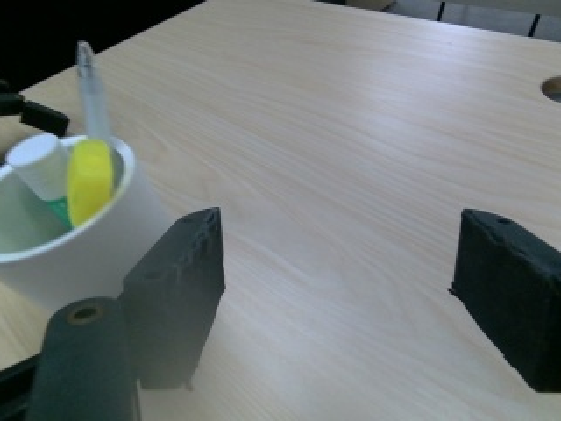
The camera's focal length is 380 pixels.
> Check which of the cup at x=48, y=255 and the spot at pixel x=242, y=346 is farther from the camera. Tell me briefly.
The spot at pixel x=242, y=346 is the farther one.
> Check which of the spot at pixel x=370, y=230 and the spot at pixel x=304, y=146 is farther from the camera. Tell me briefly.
The spot at pixel x=304, y=146 is the farther one.
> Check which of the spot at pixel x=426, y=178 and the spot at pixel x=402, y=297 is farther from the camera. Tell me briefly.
The spot at pixel x=426, y=178 is the farther one.
